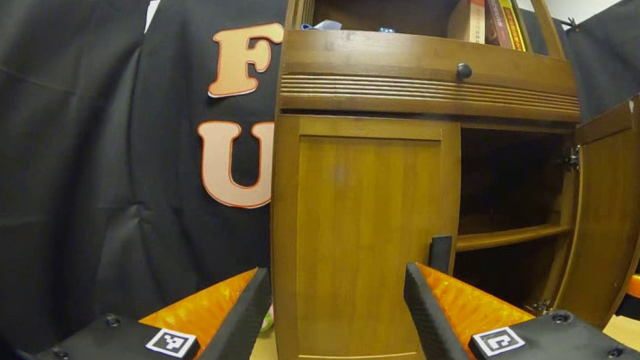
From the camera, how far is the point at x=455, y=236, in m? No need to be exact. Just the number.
0.42
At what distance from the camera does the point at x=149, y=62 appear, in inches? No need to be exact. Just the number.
35
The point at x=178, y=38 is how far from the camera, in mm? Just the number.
968
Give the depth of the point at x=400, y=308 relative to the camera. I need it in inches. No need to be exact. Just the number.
17
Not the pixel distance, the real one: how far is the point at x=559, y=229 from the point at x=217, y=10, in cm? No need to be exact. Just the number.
145
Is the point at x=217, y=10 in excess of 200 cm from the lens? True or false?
False
